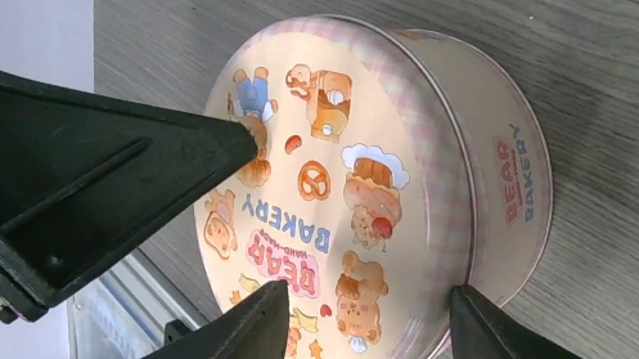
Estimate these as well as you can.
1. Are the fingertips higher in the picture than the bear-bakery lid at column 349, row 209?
no
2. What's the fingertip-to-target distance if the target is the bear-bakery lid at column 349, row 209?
27 mm
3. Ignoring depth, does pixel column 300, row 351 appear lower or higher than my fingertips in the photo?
lower
